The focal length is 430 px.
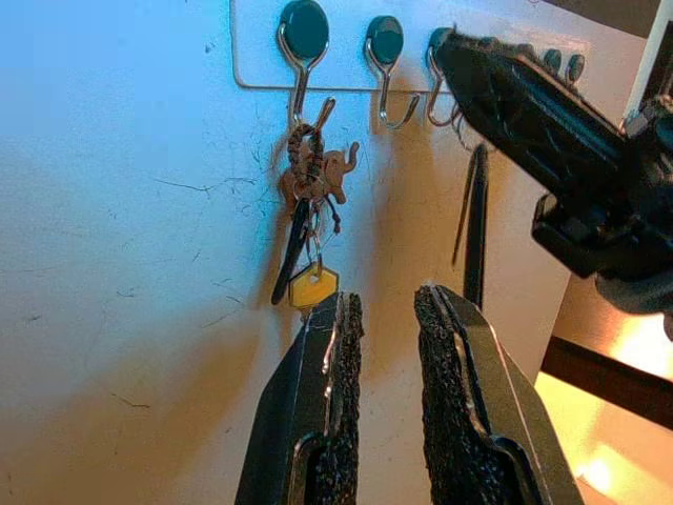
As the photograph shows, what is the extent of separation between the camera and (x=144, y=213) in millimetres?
133

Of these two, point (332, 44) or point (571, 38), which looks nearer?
point (332, 44)

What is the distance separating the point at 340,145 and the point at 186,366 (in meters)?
0.107

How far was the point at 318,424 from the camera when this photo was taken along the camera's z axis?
0.068 m

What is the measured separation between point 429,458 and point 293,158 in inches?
4.31

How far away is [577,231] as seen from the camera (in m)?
0.153

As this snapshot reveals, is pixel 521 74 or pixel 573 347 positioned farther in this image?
pixel 573 347

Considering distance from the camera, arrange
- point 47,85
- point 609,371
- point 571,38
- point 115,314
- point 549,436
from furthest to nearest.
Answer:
point 609,371 > point 571,38 > point 115,314 > point 47,85 > point 549,436

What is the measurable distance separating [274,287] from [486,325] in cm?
10.0

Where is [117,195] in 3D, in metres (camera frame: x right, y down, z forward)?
(-0.065, -0.016, 0.126)

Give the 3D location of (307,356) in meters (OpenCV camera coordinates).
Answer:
(-0.006, 0.020, 0.081)

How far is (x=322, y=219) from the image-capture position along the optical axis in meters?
0.181

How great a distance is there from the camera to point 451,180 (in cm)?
24.1

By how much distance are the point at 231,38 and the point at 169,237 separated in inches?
2.63

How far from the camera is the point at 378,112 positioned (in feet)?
0.612

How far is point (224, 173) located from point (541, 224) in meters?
0.120

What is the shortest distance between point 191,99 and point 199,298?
7.0 centimetres

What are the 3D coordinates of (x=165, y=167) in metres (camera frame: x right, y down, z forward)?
(-0.054, -0.025, 0.133)

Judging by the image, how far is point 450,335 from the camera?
0.085 metres

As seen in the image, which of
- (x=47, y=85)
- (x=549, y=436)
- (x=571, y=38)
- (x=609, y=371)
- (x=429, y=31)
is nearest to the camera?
(x=549, y=436)

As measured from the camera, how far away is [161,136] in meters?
0.129

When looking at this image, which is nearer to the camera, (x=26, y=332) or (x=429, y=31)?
(x=26, y=332)

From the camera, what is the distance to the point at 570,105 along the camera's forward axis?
0.141m
